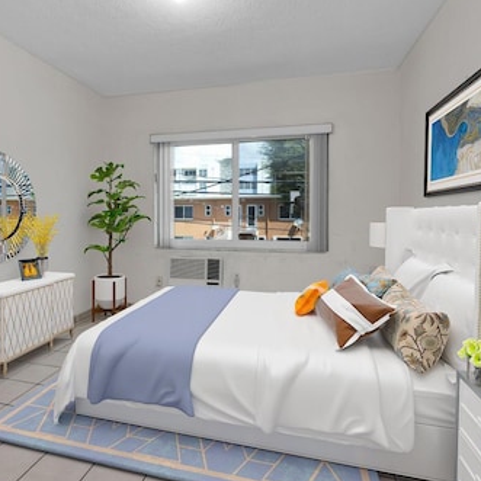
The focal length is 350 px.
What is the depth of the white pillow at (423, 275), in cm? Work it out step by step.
Endpoints: (410, 294), (450, 265)
Physical span: about 30.7 cm
Span in the image = sqrt((450 - 410)^2 + (294 - 265)^2) = 49 px
Depth = focal length * physical span / span in the image = 350 * 30.7 / 49 = 219.3 cm
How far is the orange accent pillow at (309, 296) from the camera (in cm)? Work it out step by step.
Endpoints: (321, 280), (299, 316)
Physical span: about 30.0 cm
Span in the image = sqrt((321 - 299)^2 + (316 - 280)^2) = 42 px
Depth = focal length * physical span / span in the image = 350 * 30.0 / 42 = 250.0 cm
